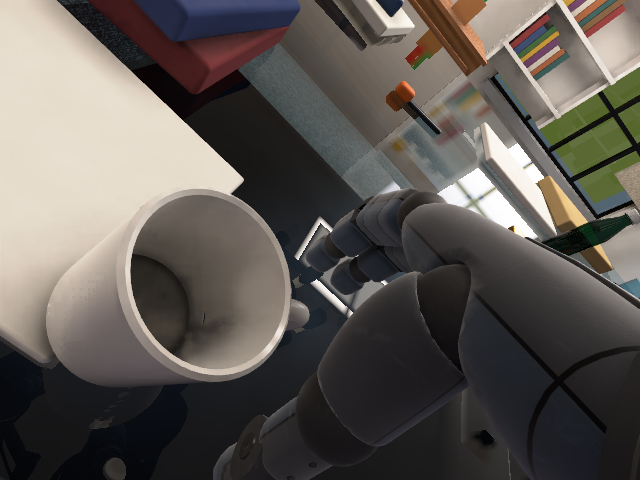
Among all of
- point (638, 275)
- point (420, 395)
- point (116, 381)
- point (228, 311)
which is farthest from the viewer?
point (638, 275)

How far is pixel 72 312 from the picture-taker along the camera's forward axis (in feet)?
0.418

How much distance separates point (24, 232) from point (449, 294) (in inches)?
7.78

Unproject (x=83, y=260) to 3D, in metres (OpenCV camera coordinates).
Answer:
(-0.096, 0.008, 0.137)

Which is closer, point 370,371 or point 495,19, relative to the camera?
point 370,371

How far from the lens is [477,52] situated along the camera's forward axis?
1.775m

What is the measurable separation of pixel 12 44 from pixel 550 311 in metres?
0.299

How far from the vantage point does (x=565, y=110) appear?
2.906m

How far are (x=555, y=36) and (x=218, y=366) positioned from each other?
3551mm

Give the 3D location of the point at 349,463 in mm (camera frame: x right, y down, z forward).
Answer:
(7, 52, 79)

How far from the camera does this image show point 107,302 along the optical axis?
0.350 feet

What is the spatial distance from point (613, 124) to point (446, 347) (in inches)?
178.86

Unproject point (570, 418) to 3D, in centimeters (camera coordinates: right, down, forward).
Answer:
(3.2, 2.3, 4.3)

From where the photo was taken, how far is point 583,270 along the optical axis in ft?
0.215

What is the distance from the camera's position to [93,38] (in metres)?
0.247

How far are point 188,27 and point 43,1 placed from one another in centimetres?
9.5

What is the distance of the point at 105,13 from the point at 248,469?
1.100 ft

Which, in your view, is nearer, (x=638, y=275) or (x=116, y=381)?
(x=116, y=381)

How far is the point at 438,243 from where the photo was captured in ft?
0.275

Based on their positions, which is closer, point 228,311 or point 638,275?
point 228,311

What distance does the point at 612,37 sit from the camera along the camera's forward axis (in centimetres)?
265.2

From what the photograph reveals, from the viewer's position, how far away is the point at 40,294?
159mm

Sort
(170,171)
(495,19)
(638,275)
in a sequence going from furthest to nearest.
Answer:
1. (638,275)
2. (495,19)
3. (170,171)
